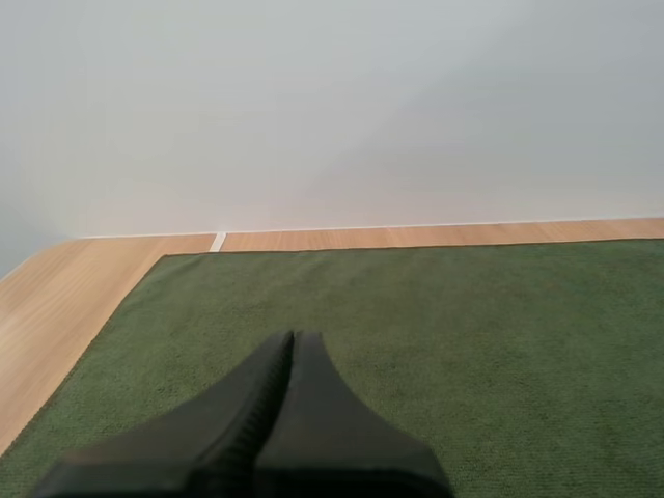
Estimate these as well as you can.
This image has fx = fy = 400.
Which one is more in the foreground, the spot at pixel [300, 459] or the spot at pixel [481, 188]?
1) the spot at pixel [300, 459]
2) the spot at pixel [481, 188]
1) the spot at pixel [300, 459]
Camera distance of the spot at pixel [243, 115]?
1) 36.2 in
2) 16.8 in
2) 16.8 in
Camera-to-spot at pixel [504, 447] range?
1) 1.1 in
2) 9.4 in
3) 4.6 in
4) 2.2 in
2) 9.4 in
